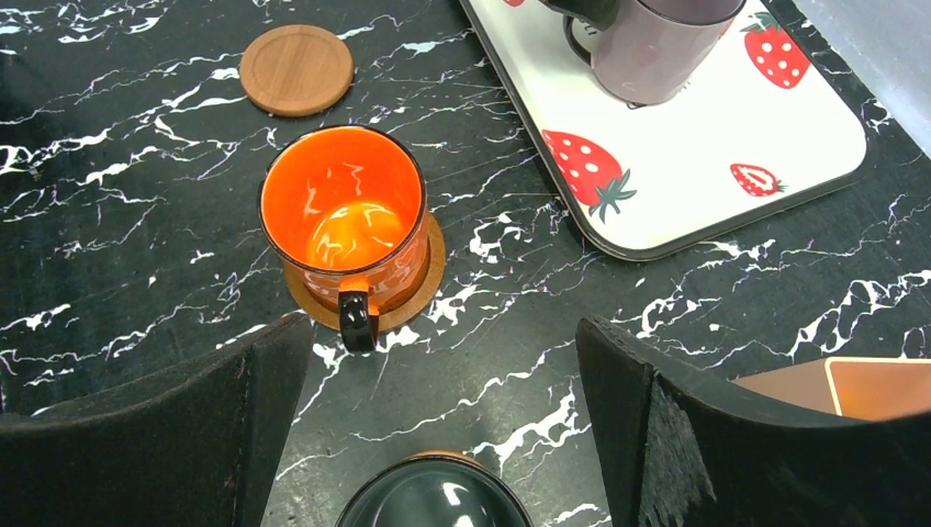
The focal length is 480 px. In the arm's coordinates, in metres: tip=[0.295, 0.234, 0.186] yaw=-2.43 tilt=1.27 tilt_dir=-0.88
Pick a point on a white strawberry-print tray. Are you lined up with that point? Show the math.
White strawberry-print tray: pixel (673, 170)
Going straight down, the gripper lands at: (438, 399)
Gap right in the image: about 0.182 m
Gap up in the image: about 0.172 m
Image right, in the arm's axes = (cos(yaw), sin(yaw)) = (cos(-2.43), sin(-2.43)) = (-0.757, -0.653)
Image up, in the arm's axes = (-sin(yaw), cos(yaw)) = (0.653, -0.757)
Move = gap right * image right + gap up * image up = 0.182 * (-0.757, -0.653) + 0.172 * (0.653, -0.757) = (-0.025, -0.249) m
Target = tip + move = (0.295, 0.234) + (-0.025, -0.249) = (0.270, -0.015) m
Length of the move = sqrt((-0.025)^2 + (-0.249)^2) = 0.250 m
Lined up (within 0.02 m)? 0.250 >= 0.02, so no
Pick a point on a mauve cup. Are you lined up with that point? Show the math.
Mauve cup: pixel (661, 37)
Going straight down, the gripper lands at: (438, 399)
Gap right in the image: about 0.151 m
Gap up in the image: about 0.232 m
Image right, in the arm's axes = (cos(yaw), sin(yaw)) = (cos(-2.43), sin(-2.43)) = (-0.757, -0.653)
Image up, in the arm's axes = (-sin(yaw), cos(yaw)) = (0.653, -0.757)
Move = gap right * image right + gap up * image up = 0.151 * (-0.757, -0.653) + 0.232 * (0.653, -0.757) = (0.037, -0.274) m
Target = tip + move = (0.295, 0.234) + (0.037, -0.274) = (0.332, -0.040) m
Length of the move = sqrt(0.037^2 + (-0.274)^2) = 0.276 m
Lined up (within 0.02 m)? 0.276 >= 0.02, so no
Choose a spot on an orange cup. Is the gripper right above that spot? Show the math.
Orange cup: pixel (344, 187)
Going straight down, the gripper lands at: (438, 399)
Gap right in the image: about -0.062 m
Gap up in the image: about 0.124 m
Image right, in the arm's axes = (cos(yaw), sin(yaw)) = (cos(-2.43), sin(-2.43)) = (-0.757, -0.653)
Image up, in the arm's axes = (-sin(yaw), cos(yaw)) = (0.653, -0.757)
Move = gap right * image right + gap up * image up = -0.062 * (-0.757, -0.653) + 0.124 * (0.653, -0.757) = (0.128, -0.053) m
Target = tip + move = (0.295, 0.234) + (0.128, -0.053) = (0.423, 0.181) m
Length of the move = sqrt(0.128^2 + (-0.053)^2) = 0.139 m
Lined up (within 0.02 m)? 0.139 >= 0.02, so no
